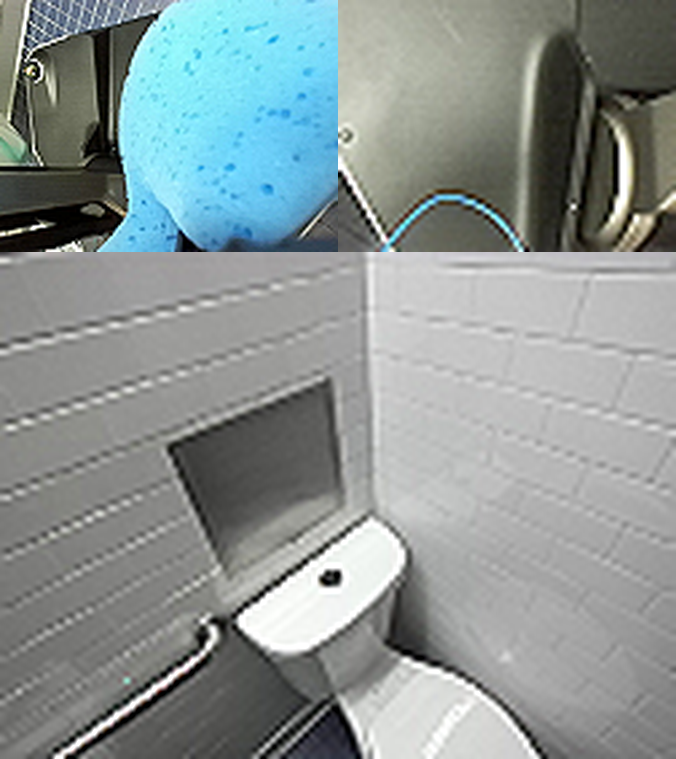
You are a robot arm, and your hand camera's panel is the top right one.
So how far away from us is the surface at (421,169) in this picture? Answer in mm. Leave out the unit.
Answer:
342
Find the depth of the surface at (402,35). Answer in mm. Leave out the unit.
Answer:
346
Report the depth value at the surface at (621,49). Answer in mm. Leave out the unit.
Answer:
430
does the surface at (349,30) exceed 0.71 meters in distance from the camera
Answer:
no
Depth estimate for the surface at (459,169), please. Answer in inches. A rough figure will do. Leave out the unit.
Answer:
14
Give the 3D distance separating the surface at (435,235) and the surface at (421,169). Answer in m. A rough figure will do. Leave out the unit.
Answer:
0.06
